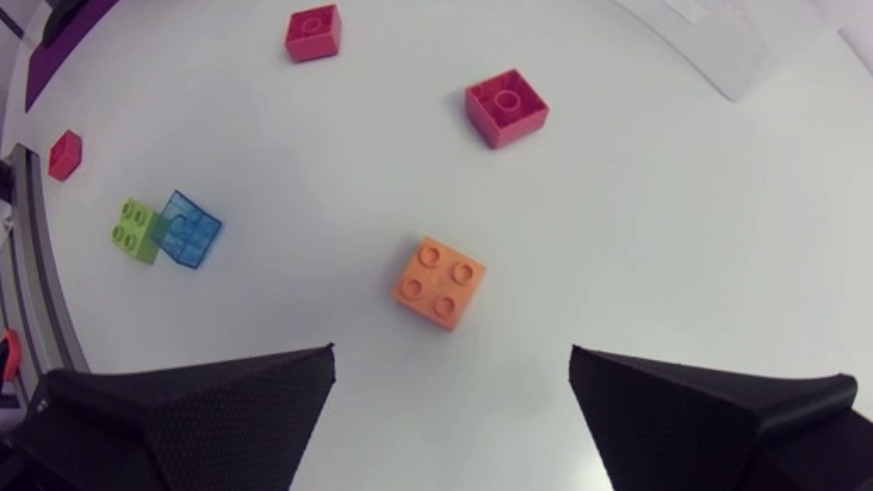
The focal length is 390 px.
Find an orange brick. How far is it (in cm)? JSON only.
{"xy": [435, 286], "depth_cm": 16.6}
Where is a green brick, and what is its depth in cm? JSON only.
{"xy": [138, 218], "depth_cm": 17.5}
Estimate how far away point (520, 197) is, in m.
0.196
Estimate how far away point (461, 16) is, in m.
0.227
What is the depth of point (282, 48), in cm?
22.2
